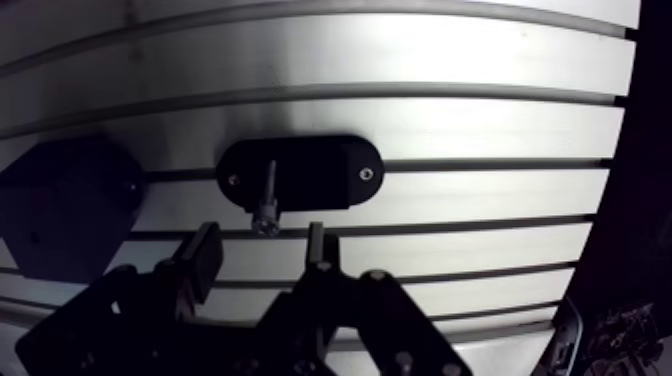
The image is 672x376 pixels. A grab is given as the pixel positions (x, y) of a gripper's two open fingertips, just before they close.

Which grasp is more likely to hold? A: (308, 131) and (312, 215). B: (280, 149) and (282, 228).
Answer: B

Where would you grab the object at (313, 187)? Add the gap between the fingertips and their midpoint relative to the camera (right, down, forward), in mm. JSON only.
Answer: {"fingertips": [[334, 105], [342, 224]], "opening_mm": 83, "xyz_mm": [4, -18, 237]}

